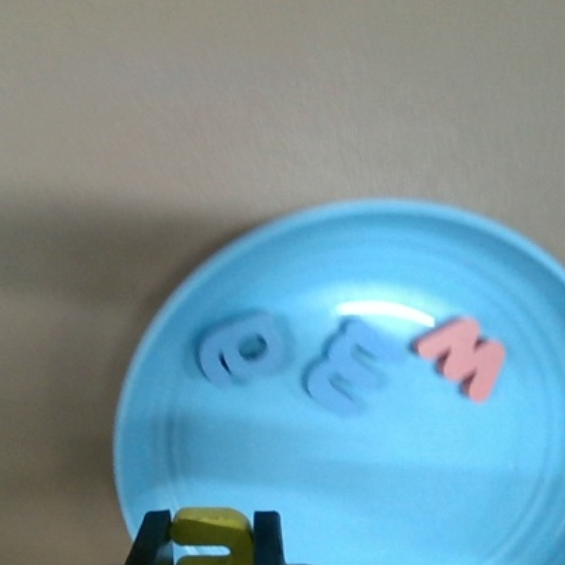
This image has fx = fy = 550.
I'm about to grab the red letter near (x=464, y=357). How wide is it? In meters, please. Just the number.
0.023
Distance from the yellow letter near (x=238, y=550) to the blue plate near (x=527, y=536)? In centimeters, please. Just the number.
14.5
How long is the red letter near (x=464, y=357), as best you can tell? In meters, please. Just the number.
0.032
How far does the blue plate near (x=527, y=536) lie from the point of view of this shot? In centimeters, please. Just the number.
22.6
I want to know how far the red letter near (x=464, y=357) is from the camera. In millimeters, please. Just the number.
211
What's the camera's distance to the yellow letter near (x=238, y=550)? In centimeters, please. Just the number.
14.7
